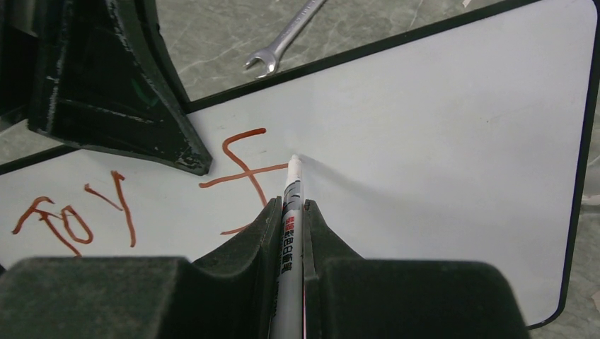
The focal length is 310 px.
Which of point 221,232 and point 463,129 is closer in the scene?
point 463,129

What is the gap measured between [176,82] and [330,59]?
0.287 ft

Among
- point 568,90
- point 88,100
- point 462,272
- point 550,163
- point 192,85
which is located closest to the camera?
point 462,272

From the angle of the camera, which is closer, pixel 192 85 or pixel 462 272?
pixel 462 272

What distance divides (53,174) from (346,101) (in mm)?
184

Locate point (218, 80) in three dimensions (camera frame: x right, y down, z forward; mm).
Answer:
(-122, -123, 427)

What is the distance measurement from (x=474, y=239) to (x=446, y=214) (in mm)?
38

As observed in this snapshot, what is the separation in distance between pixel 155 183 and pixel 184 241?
0.049 meters

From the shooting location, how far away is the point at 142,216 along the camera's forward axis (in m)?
0.204

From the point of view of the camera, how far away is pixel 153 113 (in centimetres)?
16.1

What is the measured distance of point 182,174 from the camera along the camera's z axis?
192mm

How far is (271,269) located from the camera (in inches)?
3.57

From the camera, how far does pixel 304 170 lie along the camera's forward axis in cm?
19.7

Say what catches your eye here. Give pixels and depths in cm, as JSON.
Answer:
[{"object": "small wrench", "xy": [283, 41], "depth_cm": 42.4}, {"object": "whiteboard", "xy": [439, 141], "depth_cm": 19.3}, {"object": "white marker", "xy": [292, 187], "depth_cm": 15.4}]

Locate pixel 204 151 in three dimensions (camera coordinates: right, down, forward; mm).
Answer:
(-60, -10, 182)

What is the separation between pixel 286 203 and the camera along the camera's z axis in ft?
0.461

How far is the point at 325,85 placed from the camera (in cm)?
17.4

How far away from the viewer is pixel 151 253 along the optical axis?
21.8cm
